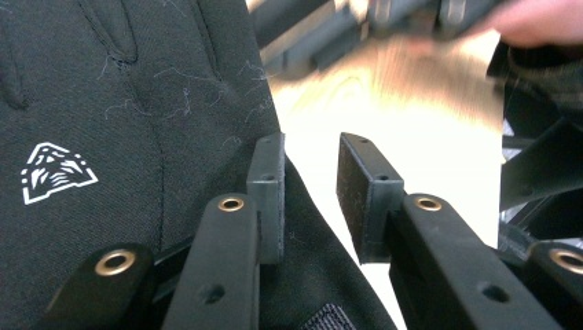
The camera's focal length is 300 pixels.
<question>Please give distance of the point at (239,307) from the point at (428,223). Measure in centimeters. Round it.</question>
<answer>5 cm</answer>
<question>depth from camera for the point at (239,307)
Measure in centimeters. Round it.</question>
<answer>5 cm</answer>
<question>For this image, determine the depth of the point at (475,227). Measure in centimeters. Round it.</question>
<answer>17 cm</answer>
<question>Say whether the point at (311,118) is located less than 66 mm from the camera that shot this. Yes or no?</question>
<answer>no</answer>
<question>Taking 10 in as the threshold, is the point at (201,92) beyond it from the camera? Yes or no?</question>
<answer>no</answer>
